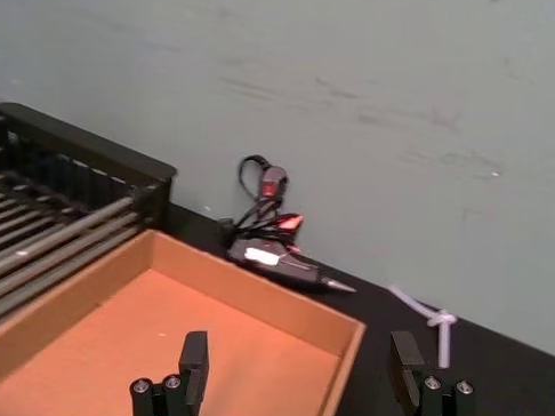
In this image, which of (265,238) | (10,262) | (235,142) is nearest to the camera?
(10,262)

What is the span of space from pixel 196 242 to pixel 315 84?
0.657ft

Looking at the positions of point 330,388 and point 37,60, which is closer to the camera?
point 330,388

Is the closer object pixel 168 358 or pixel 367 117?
pixel 168 358

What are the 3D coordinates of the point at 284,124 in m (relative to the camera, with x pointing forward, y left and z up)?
(0.440, -0.007, 0.082)

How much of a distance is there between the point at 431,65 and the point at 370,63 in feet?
0.17

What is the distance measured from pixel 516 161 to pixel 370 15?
0.566ft

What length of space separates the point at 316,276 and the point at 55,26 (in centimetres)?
40.6

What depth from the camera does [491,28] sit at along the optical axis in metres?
0.34

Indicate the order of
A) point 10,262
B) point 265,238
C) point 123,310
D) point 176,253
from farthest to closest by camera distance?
1. point 265,238
2. point 176,253
3. point 123,310
4. point 10,262

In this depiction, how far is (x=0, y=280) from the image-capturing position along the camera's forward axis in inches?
10.74

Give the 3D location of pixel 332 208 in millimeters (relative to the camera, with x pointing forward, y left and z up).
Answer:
(454, -56, -1)

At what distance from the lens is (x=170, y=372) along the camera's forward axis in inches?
12.53

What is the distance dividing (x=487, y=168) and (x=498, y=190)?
0.86 inches

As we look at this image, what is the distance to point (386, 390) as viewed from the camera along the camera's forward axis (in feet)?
1.14

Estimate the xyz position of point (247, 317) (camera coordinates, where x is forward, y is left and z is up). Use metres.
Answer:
(0.386, 0.026, -0.094)

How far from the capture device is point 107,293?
0.36m

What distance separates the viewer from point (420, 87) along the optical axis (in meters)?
0.38

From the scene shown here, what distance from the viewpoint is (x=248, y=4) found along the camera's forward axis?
0.41 m

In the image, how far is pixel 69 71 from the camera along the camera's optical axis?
0.53 meters

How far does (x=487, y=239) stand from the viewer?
1.329ft

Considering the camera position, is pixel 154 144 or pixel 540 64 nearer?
pixel 540 64

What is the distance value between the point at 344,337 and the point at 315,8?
0.28 meters
